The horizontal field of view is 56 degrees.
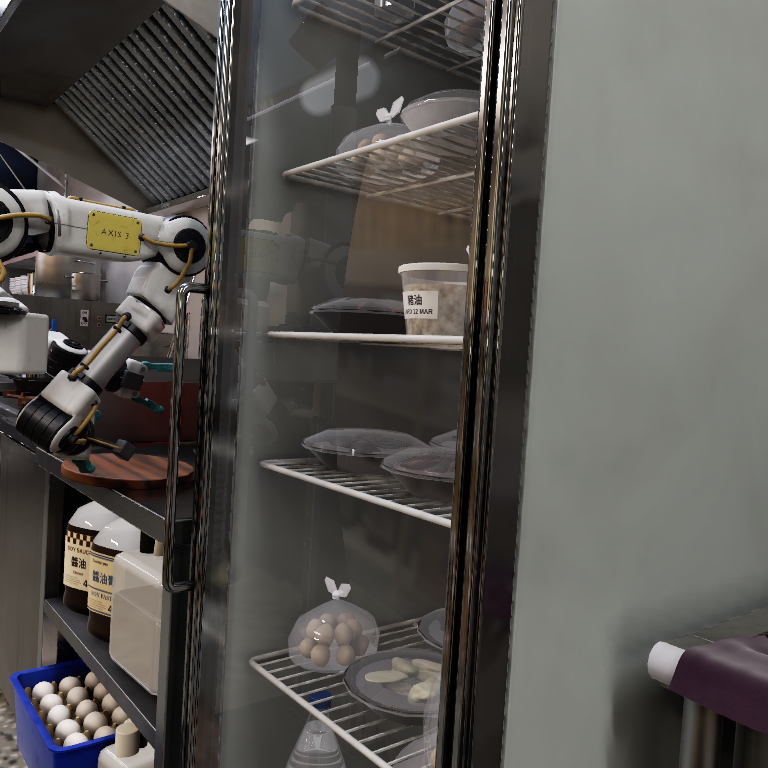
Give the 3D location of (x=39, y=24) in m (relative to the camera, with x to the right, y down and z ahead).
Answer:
(-0.953, -0.994, 2.007)

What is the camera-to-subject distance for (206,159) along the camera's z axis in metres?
2.384

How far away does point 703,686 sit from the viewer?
60.6 centimetres

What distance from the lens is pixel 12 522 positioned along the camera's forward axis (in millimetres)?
1932

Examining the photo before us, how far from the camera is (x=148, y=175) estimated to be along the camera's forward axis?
2.744 meters

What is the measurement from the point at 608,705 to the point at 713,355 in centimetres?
37.2

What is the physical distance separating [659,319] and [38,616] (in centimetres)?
158.6

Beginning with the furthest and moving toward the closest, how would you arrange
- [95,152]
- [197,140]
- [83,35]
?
[95,152]
[197,140]
[83,35]

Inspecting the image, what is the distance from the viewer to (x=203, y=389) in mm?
971

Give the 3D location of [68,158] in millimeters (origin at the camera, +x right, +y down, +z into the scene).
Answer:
(-1216, -869, 2796)

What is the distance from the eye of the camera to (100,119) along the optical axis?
8.464 feet

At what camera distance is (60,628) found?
1.480m

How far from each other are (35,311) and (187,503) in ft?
7.162

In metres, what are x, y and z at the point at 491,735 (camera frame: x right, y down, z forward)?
(0.088, 0.286, 0.591)

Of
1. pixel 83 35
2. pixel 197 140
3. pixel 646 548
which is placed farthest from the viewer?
pixel 197 140

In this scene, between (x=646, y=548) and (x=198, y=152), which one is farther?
(x=198, y=152)

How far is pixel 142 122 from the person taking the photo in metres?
2.425

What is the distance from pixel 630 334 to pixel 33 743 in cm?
138.7

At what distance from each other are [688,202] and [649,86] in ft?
0.402

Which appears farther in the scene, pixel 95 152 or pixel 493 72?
pixel 95 152

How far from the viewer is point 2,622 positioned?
1998 millimetres

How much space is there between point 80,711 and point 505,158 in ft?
4.607

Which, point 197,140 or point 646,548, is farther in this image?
point 197,140
